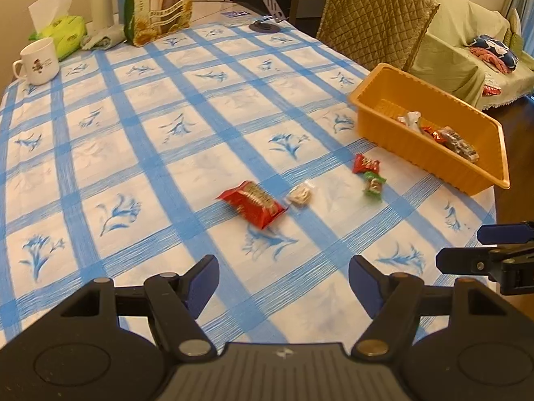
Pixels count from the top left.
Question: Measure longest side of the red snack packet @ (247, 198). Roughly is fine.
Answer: 53 mm

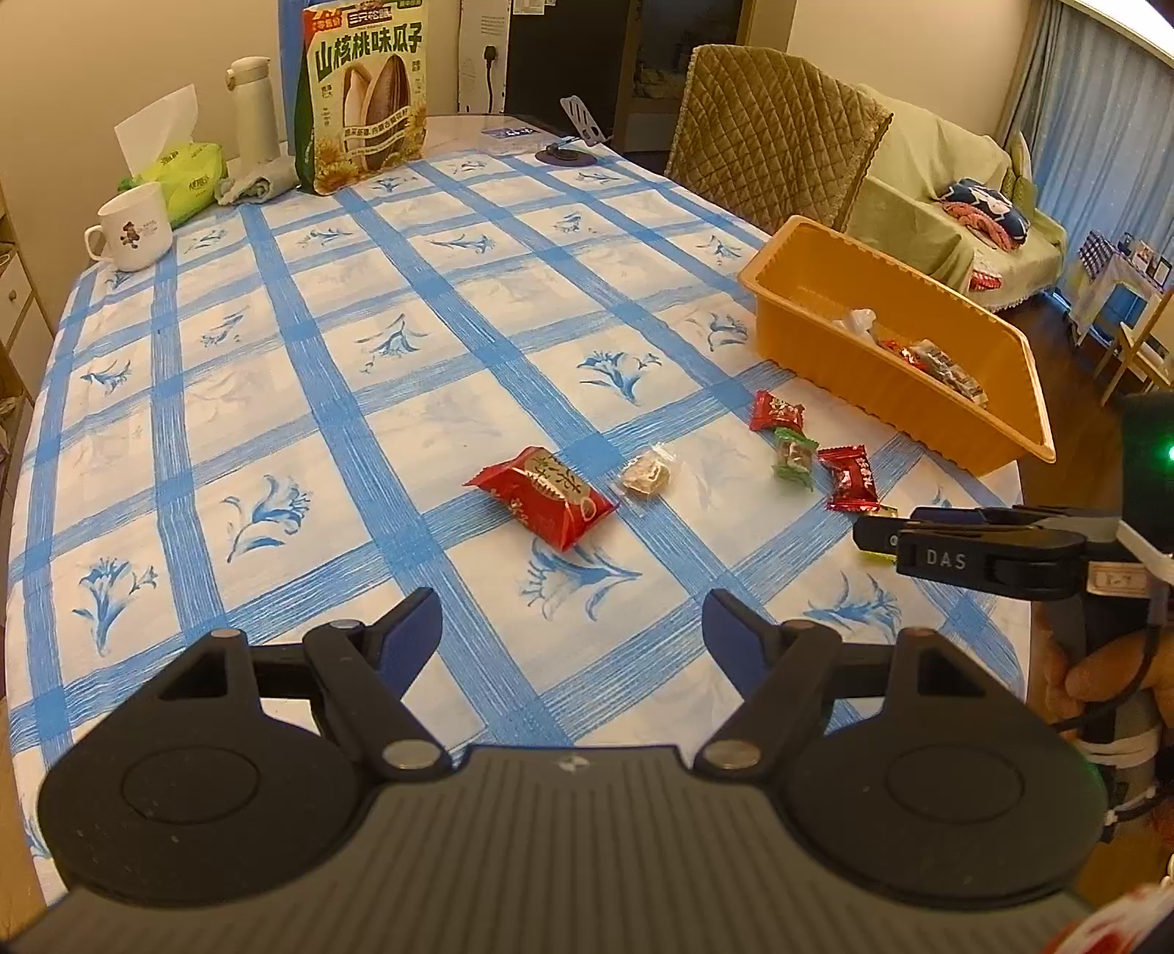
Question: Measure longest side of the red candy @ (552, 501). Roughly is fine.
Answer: 53 mm

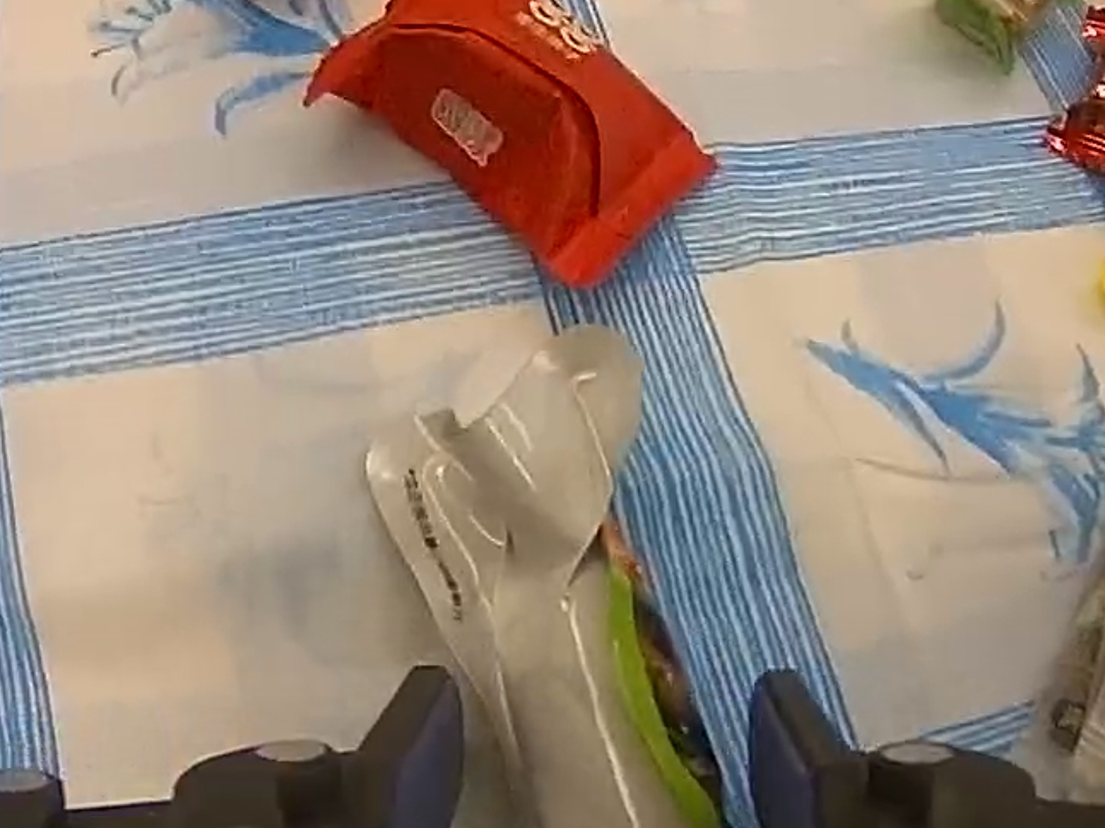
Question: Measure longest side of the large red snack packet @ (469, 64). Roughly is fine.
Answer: 57 mm

